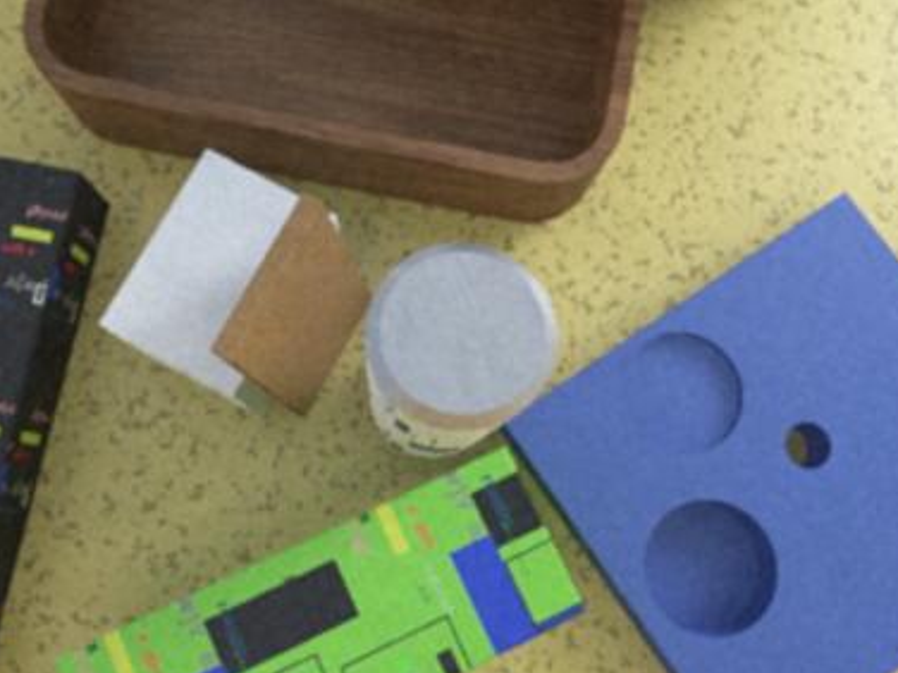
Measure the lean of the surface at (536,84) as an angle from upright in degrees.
90
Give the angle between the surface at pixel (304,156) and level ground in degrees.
90
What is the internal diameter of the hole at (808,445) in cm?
2
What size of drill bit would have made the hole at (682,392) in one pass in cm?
5
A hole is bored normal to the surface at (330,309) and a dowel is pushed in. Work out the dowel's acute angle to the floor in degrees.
11
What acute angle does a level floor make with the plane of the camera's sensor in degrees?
13
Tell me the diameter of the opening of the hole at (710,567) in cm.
5
